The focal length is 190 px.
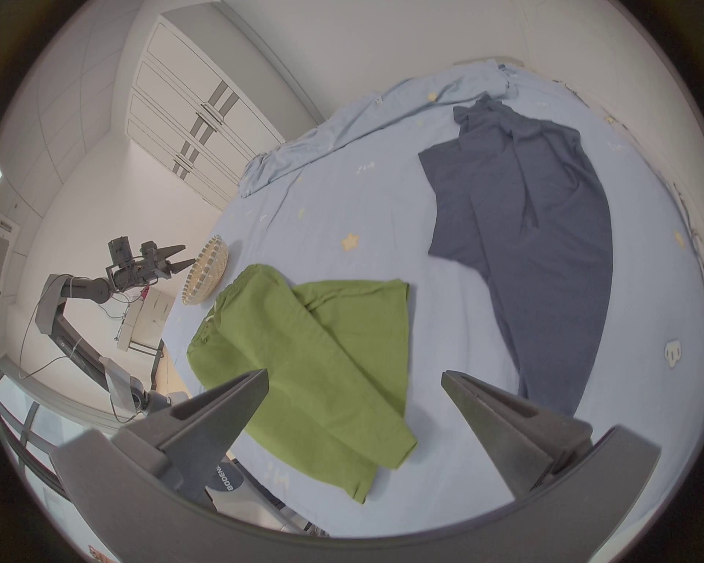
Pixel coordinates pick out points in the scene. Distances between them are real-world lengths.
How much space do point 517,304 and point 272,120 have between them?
5.199 ft

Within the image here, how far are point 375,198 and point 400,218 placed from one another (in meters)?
0.085

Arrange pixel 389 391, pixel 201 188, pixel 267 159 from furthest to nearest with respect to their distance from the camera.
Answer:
pixel 201 188
pixel 267 159
pixel 389 391

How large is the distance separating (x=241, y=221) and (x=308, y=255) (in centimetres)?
60.2

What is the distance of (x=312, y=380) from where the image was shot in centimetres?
22.4

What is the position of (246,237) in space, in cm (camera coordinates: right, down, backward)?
(-37.1, -15.4, -61.3)

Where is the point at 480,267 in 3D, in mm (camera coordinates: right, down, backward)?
(146, -16, -191)

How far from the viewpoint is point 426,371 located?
7.07 inches

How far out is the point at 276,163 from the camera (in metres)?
0.796

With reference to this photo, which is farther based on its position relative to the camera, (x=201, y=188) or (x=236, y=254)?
(x=201, y=188)

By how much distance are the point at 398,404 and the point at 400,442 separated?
41 mm

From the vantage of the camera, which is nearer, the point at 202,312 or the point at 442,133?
the point at 442,133

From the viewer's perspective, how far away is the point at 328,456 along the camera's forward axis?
0.549ft

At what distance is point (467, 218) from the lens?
0.742ft

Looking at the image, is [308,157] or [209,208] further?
[209,208]

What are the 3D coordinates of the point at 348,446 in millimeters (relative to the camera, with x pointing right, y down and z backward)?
(-4, 182, -169)

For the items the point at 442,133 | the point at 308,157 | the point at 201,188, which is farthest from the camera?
the point at 201,188

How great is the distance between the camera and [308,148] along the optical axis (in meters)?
0.660

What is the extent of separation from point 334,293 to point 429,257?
139 mm

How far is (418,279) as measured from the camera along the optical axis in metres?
0.233

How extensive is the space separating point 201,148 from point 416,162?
194.4 cm

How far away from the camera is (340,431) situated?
0.170m

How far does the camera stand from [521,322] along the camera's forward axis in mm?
139
